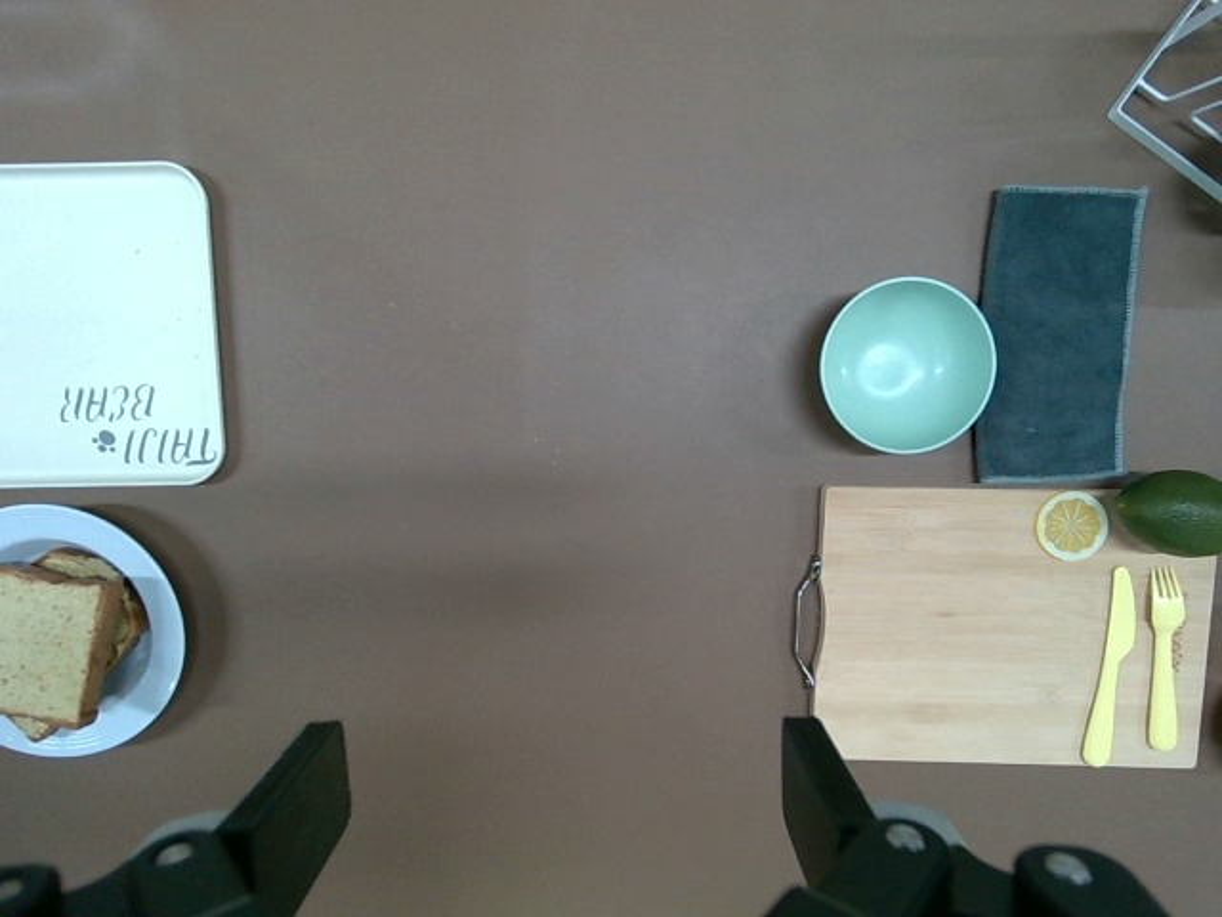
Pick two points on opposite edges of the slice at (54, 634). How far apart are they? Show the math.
Physical span ~ 10.8 cm
Edge pixels: (42, 720), (63, 580)
Span in pixels = sqrt((63 - 42)**2 + (720 - 580)**2) = 142 px
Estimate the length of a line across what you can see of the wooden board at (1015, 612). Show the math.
Physical span ~ 23.6 cm
Edge pixels: (1011, 763), (1019, 490)
Span in pixels = sqrt((1019 - 1011)**2 + (763 - 490)**2) = 273 px
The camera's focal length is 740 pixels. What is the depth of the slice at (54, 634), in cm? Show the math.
Distance from the camera = focal length * physical span / span in pixels = 740 * 10.8 / 142 = 56.3 cm
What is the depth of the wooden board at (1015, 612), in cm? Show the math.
Distance from the camera = focal length * physical span / span in pixels = 740 * 23.6 / 273 = 64.0 cm
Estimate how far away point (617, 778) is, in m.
0.648
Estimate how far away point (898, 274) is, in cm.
60.1
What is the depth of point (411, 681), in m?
0.643
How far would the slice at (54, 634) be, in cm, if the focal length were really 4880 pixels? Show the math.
Distance from the camera = focal length * physical span / span in pixels = 4880 * 10.8 / 142 = 371.2 cm
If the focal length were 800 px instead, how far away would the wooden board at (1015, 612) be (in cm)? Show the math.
Distance from the camera = focal length * physical span / span in pixels = 800 * 23.6 / 273 = 69.2 cm
